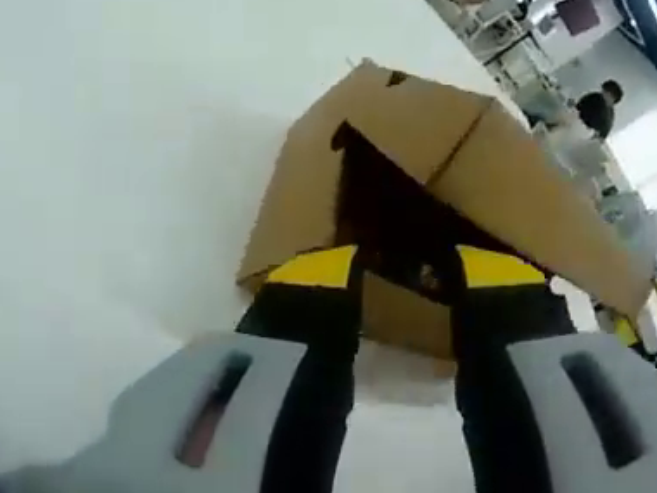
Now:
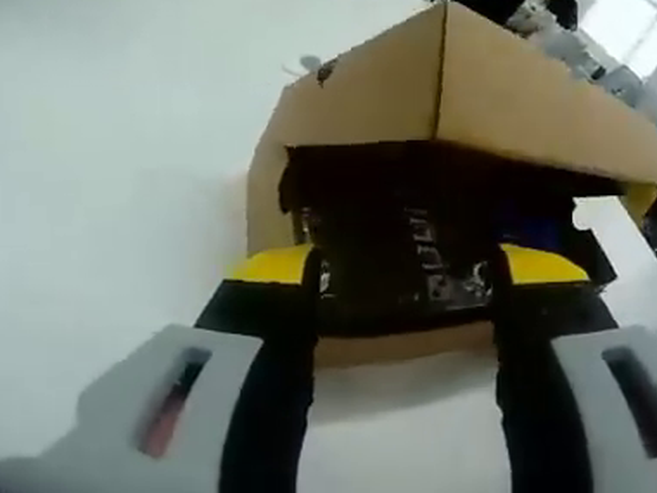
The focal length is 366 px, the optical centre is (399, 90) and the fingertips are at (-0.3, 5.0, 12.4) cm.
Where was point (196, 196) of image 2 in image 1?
[239, 122]
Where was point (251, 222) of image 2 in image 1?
[280, 171]
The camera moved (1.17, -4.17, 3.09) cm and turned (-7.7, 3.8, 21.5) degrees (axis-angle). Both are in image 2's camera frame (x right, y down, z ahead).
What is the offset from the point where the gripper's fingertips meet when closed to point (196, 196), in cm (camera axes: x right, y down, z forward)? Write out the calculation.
Same point in image 1: (239, 122)
Lens distortion: too large to triangulate
Depth by eye: about 22.4 cm
Right of the camera: about -14.5 cm
Down from the camera: about 7.5 cm
From the fingertips = (right, down, depth) - fingertips = (-14.5, 7.5, 22.4) - (-0.3, 5.0, 12.4) = (-14.2, 2.5, 10.0) cm
Is that point where the fingertips would close? no
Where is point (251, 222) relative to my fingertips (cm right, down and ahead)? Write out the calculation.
Same point in image 1: (280, 171)
Lens distortion: too large to triangulate
Depth by eye: about 21.8 cm
Right of the camera: about -9.8 cm
Down from the camera: about 8.7 cm
From the fingertips = (right, down, depth) - fingertips = (-9.8, 8.7, 21.8) - (-0.3, 5.0, 12.4) = (-9.5, 3.7, 9.4) cm
Is that point where the fingertips would close? no
